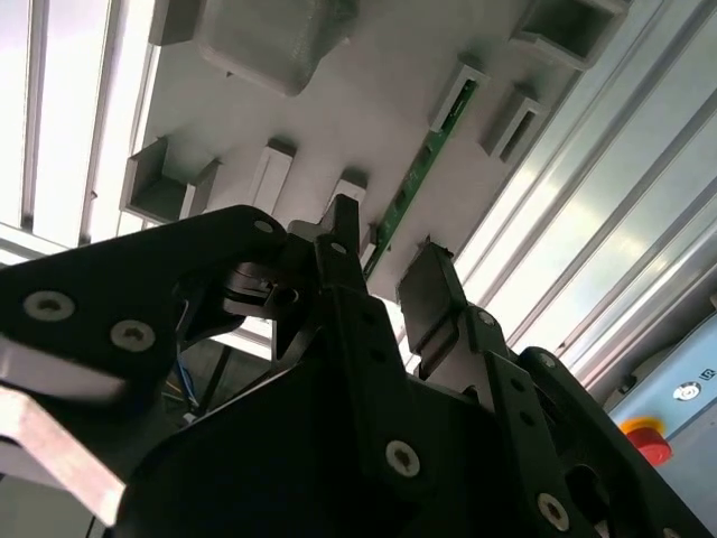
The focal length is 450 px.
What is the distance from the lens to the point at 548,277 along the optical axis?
12.23 inches

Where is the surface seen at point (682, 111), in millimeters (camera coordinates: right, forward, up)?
(185, 248, 87)

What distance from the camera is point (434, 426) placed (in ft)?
0.272

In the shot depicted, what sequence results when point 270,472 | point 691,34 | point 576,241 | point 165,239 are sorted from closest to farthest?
point 270,472
point 165,239
point 691,34
point 576,241

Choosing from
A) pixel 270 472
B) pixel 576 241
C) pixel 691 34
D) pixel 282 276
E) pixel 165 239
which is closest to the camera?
pixel 270 472

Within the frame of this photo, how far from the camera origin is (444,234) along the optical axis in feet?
0.953

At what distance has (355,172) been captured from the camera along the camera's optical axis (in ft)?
0.884

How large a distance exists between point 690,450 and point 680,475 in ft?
0.120

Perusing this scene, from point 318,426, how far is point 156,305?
34 mm

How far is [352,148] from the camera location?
10.33 inches

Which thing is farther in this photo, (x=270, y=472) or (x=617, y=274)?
(x=617, y=274)

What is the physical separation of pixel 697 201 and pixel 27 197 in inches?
17.39

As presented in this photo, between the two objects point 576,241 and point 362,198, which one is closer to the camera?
point 362,198

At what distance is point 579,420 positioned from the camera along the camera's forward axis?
103mm

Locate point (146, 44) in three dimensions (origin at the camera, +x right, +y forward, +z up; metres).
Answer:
(-0.118, 0.245, 0.123)

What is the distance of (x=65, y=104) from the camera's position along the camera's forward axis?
0.265 m

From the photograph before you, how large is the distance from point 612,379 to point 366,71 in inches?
11.93

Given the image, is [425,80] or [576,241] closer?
[425,80]

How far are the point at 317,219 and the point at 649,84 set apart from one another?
0.670ft

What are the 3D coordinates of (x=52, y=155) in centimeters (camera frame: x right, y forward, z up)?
(-19.6, 28.2, 7.1)

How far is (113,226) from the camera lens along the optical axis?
0.309 meters

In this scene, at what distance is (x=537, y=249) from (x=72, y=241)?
1.070 ft

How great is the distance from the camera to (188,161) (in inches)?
10.74
